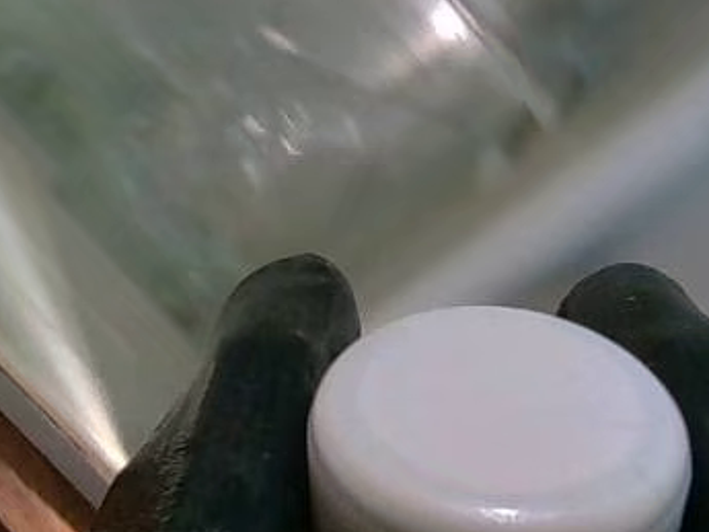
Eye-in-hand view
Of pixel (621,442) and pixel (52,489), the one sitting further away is pixel (52,489).
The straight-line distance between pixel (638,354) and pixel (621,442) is 1.7 cm.
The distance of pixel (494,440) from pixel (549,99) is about 28.0 cm.
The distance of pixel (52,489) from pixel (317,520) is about 32.4 cm.
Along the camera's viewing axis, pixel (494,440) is 6.0 cm out.
